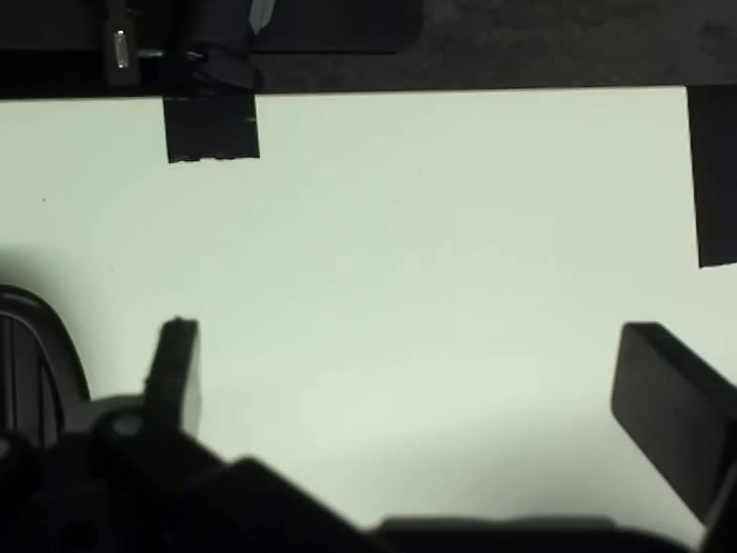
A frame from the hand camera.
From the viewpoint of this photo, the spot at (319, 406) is 17.3 in away.
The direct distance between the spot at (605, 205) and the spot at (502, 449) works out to 6.3 in.
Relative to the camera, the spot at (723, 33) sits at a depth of 60.0 in.
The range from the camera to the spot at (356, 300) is 17.4 in.
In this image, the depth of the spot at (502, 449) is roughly 19.0 in.
